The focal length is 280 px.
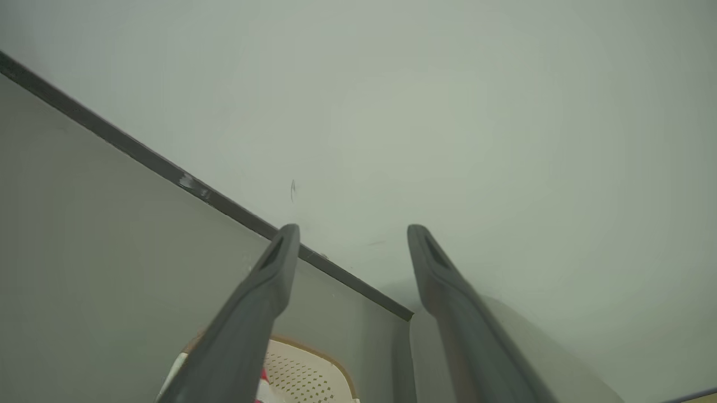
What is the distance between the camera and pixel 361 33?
0.396m

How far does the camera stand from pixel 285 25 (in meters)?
0.392

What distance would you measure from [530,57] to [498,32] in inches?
2.40

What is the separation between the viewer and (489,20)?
0.371 meters

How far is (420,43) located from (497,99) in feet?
0.491

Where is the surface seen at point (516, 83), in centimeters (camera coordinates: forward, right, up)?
(41.0, 24.2, 16.7)

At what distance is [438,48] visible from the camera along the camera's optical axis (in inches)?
15.65

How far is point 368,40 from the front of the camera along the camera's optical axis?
0.400 metres

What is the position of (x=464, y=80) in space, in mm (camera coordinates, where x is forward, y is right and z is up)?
(416, 164, 173)

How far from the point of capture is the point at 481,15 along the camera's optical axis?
0.370 m

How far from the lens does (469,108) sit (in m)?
0.437

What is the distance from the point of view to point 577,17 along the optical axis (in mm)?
354

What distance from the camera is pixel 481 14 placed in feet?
1.211

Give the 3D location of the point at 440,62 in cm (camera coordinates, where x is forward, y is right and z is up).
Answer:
(40.8, 12.4, 19.5)

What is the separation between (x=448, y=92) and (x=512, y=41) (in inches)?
4.24

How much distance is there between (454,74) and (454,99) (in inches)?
1.50

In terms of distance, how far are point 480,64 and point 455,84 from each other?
0.042 m
